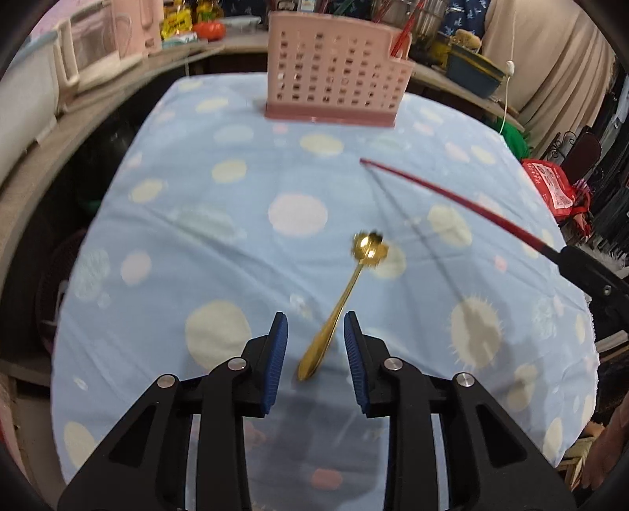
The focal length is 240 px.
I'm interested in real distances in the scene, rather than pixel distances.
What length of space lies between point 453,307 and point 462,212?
4.61 inches

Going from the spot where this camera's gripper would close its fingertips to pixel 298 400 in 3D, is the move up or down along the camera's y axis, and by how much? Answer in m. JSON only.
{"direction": "down", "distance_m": 0.052}

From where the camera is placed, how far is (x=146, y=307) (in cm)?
13.8

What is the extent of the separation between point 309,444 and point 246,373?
3.25 inches

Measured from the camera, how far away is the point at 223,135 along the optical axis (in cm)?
24.5

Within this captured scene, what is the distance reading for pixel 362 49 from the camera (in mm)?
195

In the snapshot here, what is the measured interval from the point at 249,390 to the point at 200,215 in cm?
15.6

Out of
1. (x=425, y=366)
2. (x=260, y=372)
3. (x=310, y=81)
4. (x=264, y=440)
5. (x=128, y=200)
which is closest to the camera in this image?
(x=260, y=372)

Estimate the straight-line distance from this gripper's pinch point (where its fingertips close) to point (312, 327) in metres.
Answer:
0.022

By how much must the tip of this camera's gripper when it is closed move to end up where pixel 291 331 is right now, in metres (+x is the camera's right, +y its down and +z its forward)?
(-0.015, 0.013, 0.016)

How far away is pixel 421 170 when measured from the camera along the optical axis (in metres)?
0.250

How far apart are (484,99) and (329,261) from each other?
34.60 inches

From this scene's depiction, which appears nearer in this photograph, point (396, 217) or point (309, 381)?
point (309, 381)

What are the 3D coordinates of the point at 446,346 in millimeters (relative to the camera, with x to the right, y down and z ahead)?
(97, 68, 151)

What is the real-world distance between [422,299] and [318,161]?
163 millimetres

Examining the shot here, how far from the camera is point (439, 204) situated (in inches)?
8.90

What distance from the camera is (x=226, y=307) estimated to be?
148 millimetres

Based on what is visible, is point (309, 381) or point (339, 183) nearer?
point (309, 381)

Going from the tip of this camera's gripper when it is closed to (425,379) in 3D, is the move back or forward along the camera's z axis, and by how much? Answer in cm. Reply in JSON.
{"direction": "back", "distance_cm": 6.3}

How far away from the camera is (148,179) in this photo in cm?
19.9

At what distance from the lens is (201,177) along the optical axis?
20.6 centimetres

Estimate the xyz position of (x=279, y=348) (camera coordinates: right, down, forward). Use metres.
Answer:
(-0.015, 0.040, 0.098)

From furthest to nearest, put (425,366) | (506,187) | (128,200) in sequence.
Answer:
1. (506,187)
2. (128,200)
3. (425,366)

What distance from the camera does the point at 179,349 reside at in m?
0.129

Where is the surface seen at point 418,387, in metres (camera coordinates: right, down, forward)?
(0.033, 0.042, 0.064)

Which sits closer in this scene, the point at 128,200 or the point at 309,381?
the point at 309,381

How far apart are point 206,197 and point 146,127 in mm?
224
